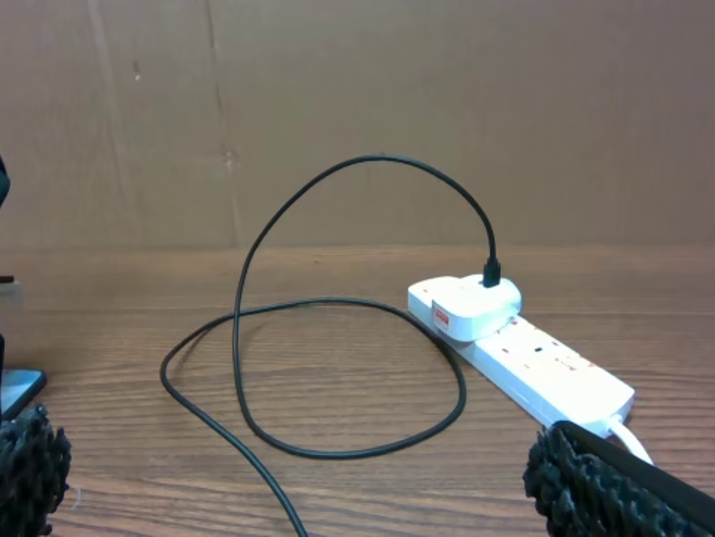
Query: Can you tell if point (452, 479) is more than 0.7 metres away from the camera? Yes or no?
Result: no
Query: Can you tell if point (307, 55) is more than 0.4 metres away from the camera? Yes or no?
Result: yes
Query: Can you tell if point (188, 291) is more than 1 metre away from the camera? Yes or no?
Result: no
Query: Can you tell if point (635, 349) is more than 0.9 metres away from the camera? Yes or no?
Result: no
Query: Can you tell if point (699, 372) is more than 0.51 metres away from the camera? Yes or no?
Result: no
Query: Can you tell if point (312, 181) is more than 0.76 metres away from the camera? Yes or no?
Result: no
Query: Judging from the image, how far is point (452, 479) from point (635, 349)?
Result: 0.218 metres
